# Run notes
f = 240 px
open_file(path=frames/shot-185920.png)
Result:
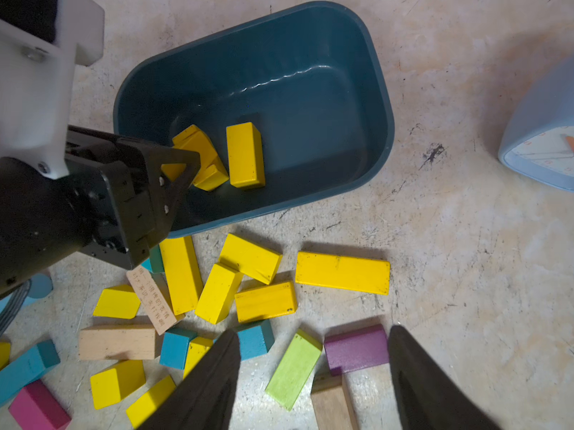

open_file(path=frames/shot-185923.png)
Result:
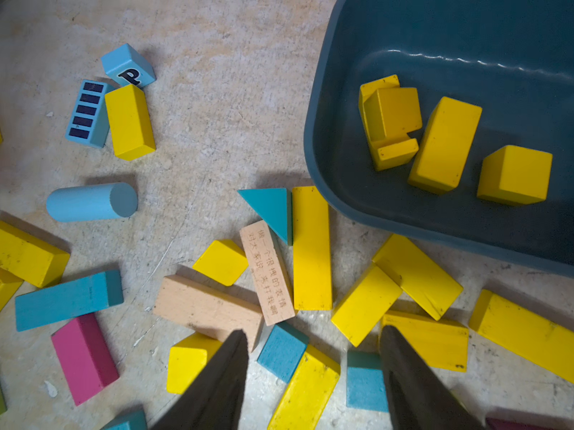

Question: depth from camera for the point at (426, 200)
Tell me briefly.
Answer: Close to 0.182 metres.

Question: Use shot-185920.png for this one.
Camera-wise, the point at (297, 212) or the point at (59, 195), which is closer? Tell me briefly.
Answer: The point at (59, 195), by the look of it.

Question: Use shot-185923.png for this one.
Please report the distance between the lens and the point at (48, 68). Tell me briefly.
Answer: Approximately 0.283 metres.

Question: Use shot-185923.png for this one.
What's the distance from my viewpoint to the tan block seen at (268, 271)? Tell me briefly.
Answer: Around 0.194 metres.

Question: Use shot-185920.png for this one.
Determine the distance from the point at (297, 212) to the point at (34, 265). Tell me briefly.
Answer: ~0.191 metres

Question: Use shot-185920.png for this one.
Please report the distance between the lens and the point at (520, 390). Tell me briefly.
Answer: Maybe 0.200 metres.

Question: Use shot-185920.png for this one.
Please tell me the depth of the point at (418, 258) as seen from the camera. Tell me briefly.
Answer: Roughly 0.232 metres from the viewpoint.

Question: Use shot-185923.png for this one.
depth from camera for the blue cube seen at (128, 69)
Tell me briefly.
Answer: Close to 0.233 metres.

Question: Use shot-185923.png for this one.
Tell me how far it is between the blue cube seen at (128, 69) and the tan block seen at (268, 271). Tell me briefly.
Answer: Best guess: 0.213 metres.

